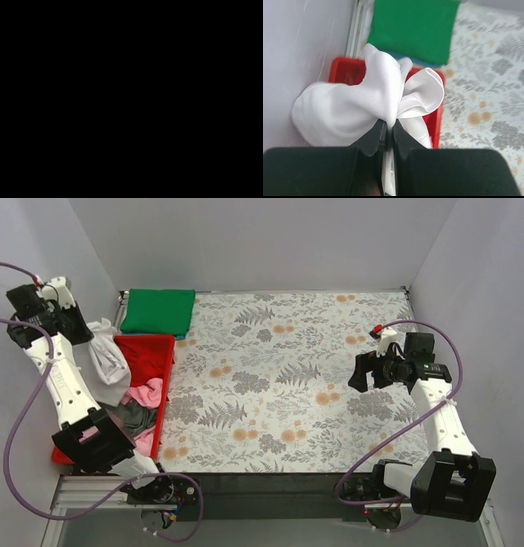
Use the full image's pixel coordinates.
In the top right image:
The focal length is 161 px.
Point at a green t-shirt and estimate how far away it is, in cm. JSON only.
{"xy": [413, 28], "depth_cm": 46.4}
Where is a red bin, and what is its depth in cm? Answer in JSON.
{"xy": [342, 69], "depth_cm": 42.6}
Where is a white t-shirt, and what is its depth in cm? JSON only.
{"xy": [345, 106], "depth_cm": 16.3}
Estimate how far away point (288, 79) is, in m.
0.228
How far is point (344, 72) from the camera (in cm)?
43.4
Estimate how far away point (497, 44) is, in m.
0.523
